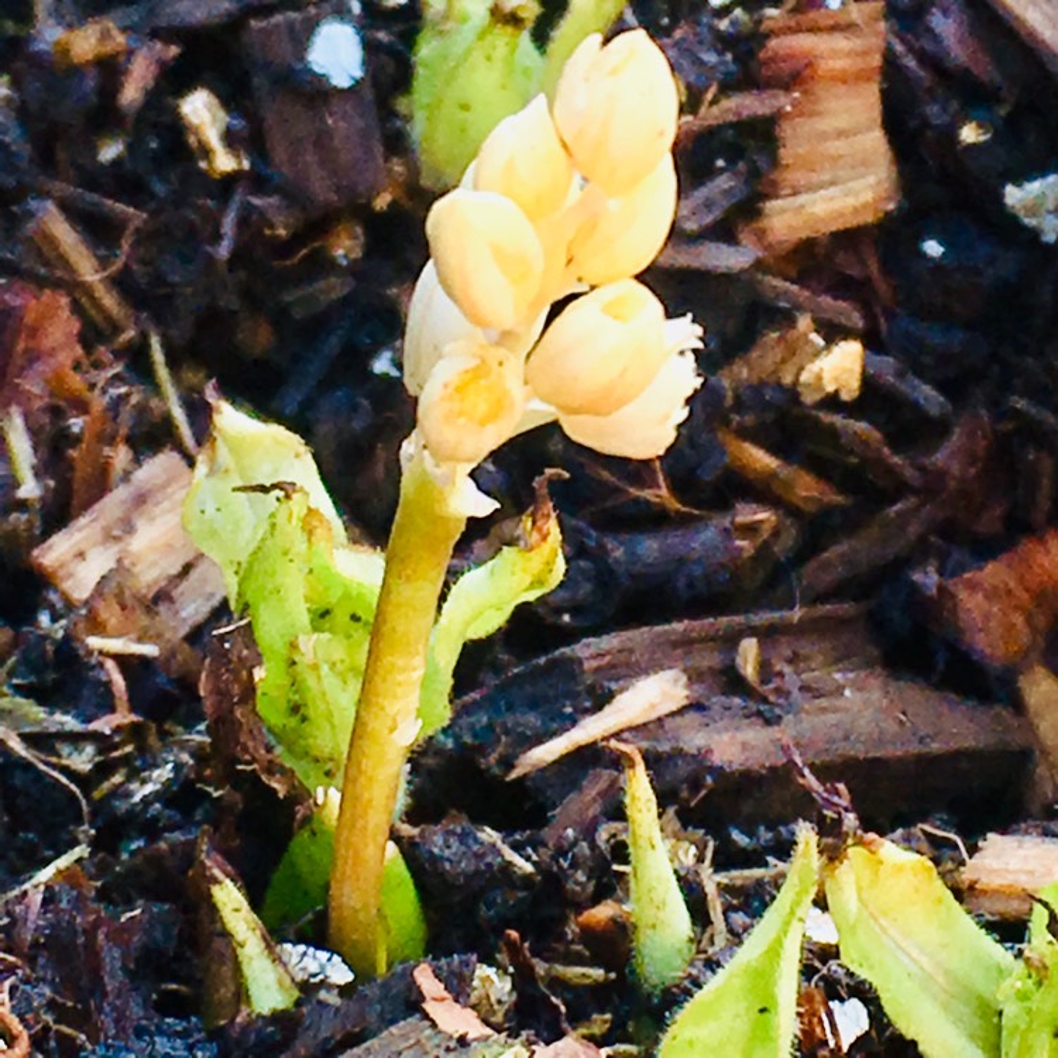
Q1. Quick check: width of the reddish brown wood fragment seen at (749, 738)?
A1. 0.7 inches

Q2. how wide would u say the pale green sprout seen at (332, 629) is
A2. 0.9 inches

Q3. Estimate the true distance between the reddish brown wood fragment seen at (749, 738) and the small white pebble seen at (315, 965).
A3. 1.8 inches

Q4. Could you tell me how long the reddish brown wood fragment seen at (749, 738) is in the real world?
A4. 1.9 inches

